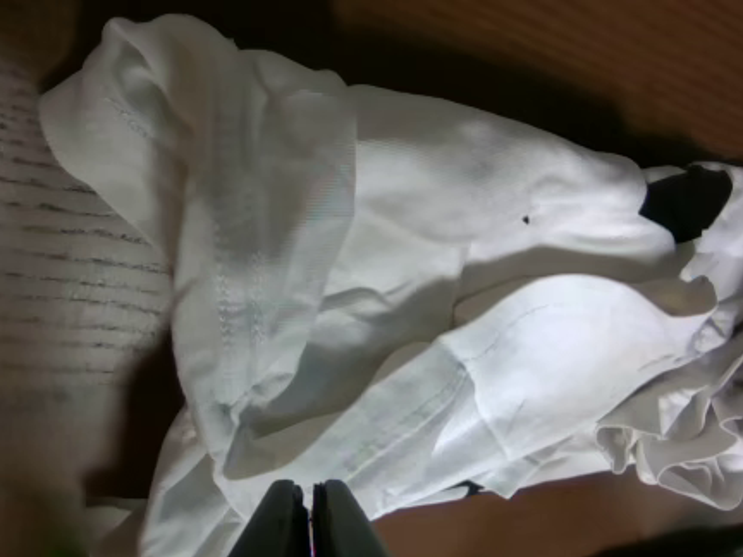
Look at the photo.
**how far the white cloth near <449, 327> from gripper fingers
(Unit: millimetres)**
That's about 86 millimetres.

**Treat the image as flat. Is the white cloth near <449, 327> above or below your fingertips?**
In the image, the white cloth near <449, 327> is above the fingertips.

